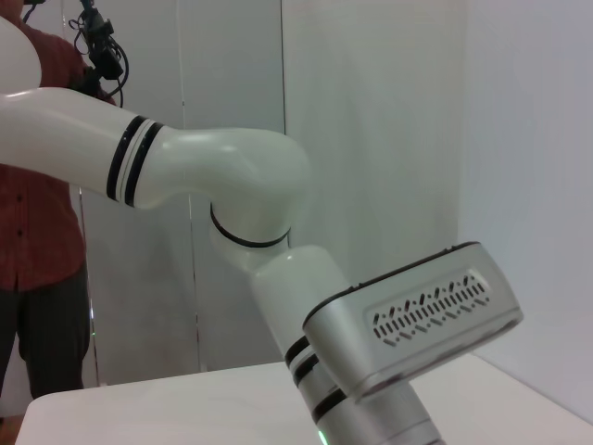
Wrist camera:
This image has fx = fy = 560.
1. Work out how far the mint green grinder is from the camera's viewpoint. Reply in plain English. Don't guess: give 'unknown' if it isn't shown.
unknown
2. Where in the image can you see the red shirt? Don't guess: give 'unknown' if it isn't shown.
(x=36, y=186)
